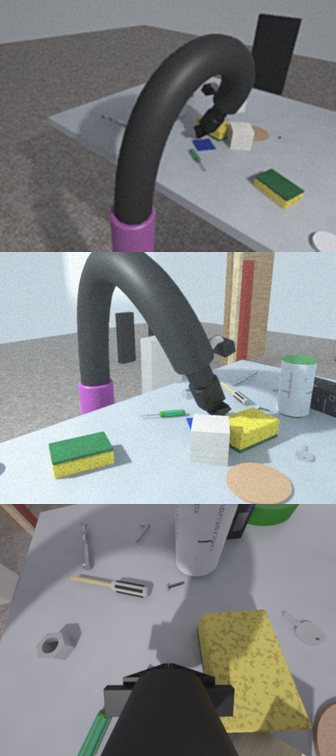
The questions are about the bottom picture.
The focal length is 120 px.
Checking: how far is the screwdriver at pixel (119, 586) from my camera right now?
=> 17.2 cm.
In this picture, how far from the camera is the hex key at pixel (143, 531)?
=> 23.4 cm.
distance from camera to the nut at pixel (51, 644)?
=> 15.8 cm.
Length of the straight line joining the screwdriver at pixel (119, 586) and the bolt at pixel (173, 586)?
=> 7.8 cm.
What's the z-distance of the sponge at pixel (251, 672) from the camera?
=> 10.2 cm.
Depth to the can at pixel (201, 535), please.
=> 13.1 cm.
